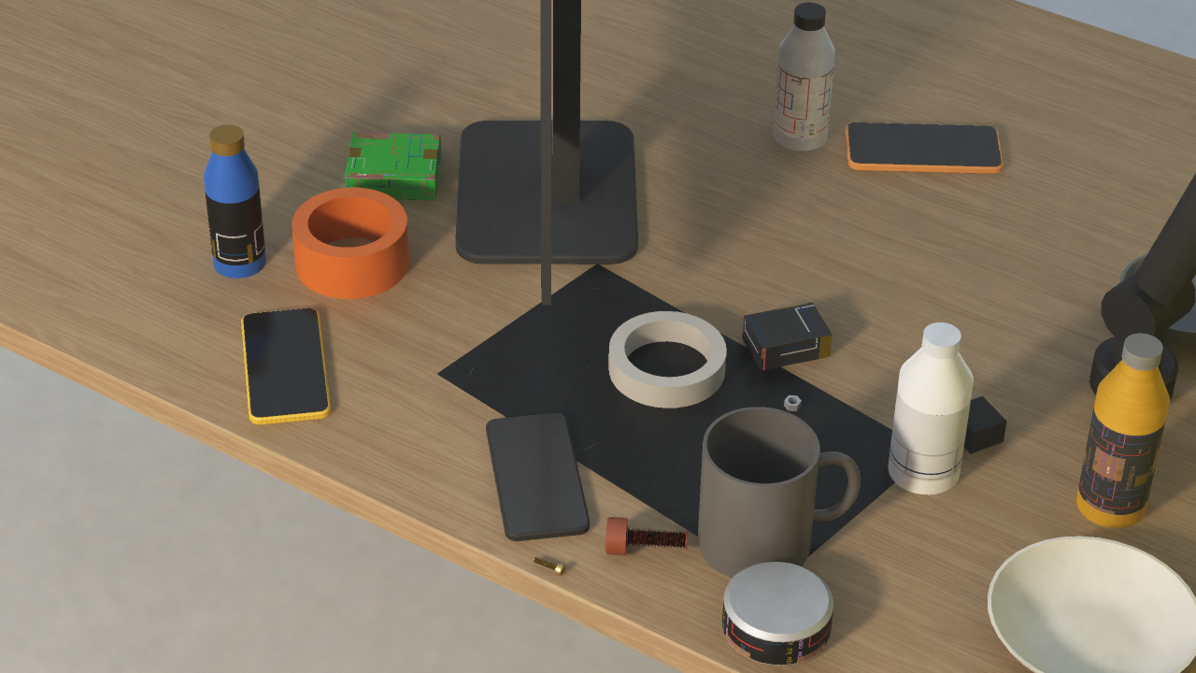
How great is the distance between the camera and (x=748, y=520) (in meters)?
1.90

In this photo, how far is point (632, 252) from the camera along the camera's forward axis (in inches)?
88.76

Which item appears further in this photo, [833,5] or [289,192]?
[833,5]

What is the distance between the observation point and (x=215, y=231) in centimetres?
220.3

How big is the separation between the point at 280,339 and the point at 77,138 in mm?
389

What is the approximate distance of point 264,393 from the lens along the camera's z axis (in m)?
2.10

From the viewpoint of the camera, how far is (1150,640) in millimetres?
1894

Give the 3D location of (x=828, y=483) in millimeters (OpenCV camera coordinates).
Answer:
(192, 123, 2032)

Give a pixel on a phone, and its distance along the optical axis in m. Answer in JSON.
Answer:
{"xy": [536, 477], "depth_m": 2.021}

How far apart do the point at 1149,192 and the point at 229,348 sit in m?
0.89

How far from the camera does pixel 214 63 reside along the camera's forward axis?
249.9cm

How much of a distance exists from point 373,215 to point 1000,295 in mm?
581

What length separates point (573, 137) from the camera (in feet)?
7.41

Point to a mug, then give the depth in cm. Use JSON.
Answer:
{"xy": [763, 510], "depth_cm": 189.2}

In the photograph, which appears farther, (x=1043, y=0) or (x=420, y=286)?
(x=1043, y=0)

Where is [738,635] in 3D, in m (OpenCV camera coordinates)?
(0.108, 0.229, 1.869)

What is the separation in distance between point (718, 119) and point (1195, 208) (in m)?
0.61

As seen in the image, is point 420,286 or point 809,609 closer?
point 809,609

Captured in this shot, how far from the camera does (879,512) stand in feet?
6.58
